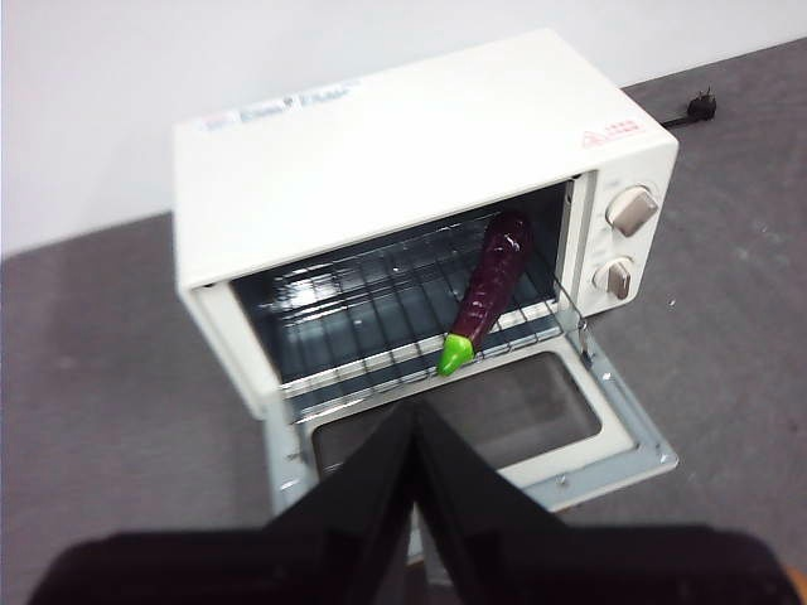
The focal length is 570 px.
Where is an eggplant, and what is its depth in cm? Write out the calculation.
Position in the image: (508, 233)
Edges: (466, 288), (507, 303)
Apparent size = sqrt((507 - 466)**2 + (303 - 288)**2) = 44 px
Actual size ~ 3.5 cm
Distance = focal length * actual size / apparent size = 570 * 3.5 / 44 = 45.3 cm
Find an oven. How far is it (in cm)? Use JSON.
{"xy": [337, 204], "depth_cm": 39.8}
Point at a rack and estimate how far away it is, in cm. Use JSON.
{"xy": [354, 327], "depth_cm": 55.8}
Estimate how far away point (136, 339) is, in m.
0.618
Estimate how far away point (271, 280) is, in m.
0.569
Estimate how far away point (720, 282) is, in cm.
58.1
